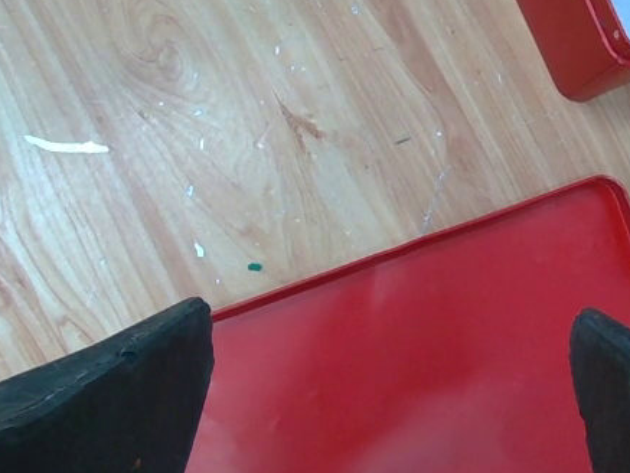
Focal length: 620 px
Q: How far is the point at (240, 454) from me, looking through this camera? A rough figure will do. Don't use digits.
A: two hundred seventy-five millimetres
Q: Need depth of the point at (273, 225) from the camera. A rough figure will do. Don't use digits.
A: two hundred eighty-two millimetres
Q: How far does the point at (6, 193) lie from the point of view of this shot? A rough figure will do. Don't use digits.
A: two hundred eighty-four millimetres
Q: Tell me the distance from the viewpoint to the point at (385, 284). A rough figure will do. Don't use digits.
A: two hundred seventy-nine millimetres
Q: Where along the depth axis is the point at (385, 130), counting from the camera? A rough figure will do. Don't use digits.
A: two hundred eighty-five millimetres
